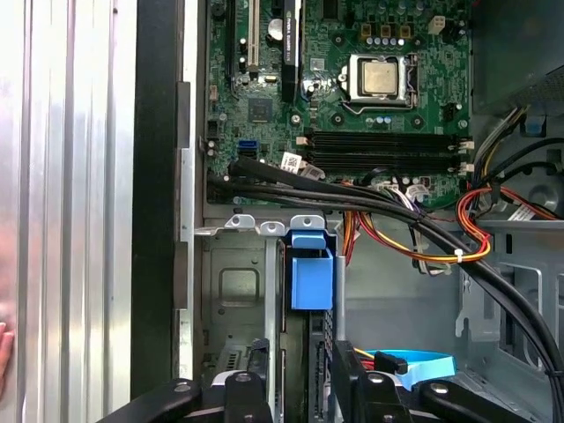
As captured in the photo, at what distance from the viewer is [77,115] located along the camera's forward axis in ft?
1.08

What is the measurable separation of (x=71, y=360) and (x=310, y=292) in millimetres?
279

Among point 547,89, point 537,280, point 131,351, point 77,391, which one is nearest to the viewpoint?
point 131,351

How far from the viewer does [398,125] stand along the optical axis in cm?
32.1

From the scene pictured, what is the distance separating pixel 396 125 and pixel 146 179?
0.794ft

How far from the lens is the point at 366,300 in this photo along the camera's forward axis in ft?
1.09

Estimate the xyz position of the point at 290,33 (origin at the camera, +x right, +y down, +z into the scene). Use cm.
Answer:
(0.6, -13.1, 24.9)

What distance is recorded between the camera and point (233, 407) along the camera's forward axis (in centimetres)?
9.3

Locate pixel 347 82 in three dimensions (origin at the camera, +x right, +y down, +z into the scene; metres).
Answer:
(0.060, -0.122, 0.317)

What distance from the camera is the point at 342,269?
0.19 metres

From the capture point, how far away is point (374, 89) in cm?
31.6

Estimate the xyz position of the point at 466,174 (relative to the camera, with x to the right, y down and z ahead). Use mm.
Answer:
(171, -39, 320)

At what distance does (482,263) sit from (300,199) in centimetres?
13.3

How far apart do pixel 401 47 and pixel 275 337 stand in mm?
284

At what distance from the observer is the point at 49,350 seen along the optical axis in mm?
325

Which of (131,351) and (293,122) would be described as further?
(293,122)

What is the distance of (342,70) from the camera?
318 millimetres

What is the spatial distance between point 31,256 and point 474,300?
0.40m

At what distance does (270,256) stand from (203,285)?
0.547 feet

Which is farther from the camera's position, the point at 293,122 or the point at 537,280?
the point at 293,122

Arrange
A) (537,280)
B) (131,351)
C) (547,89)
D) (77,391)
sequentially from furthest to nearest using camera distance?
(77,391), (547,89), (537,280), (131,351)

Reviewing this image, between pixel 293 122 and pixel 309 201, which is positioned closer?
pixel 309 201

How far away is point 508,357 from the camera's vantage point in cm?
26.9
